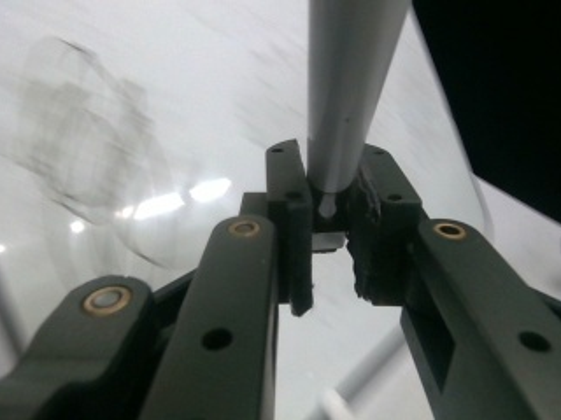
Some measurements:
- the camera and the smudged scribbles at column 86, row 149 less than 11 cm apart?
A. Yes
B. No
- B
- Distance of the point at column 181, row 186 from the lens?
A. 34.1 cm
B. 18.6 cm
C. 62.4 cm
D. 114.2 cm
- B
- Does the gap between the lens and the point at column 35, row 105 exceed 8 cm?
A. No
B. Yes
- B
- In this image, which is closer: the point at column 549, row 224 or the point at column 56, row 179?
A. the point at column 549, row 224
B. the point at column 56, row 179
- B
- How far is the point at column 79, row 97 from me, looking through this camera?
A. 16.6 cm
B. 35.5 cm
- A
- Would you say the point at column 46, row 279 lies more than 20 cm from where the camera is?
A. Yes
B. No
- B
